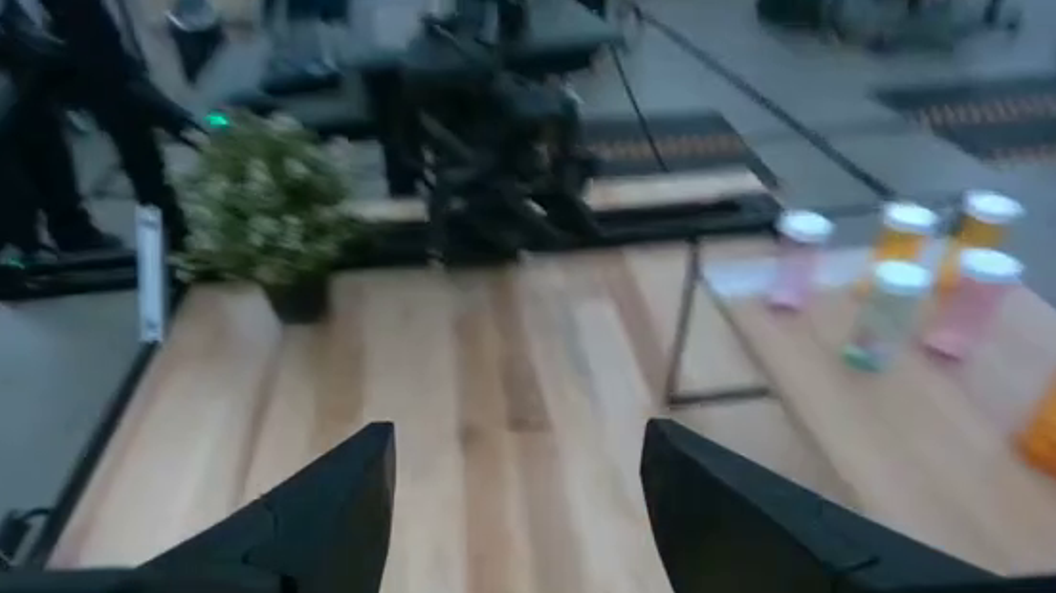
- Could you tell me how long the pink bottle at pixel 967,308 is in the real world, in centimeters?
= 6.6
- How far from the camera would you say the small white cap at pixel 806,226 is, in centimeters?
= 37.8
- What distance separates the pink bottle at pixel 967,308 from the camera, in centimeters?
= 34.9
